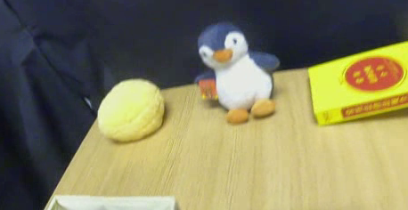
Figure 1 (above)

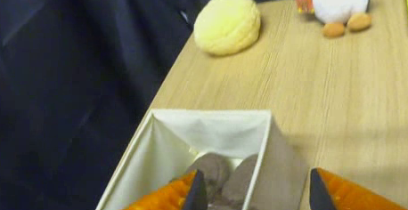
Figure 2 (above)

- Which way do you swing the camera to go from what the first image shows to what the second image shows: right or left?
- Left.
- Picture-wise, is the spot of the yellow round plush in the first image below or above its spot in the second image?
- Below.
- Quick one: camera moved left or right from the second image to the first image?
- Right.
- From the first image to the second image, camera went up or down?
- Down.
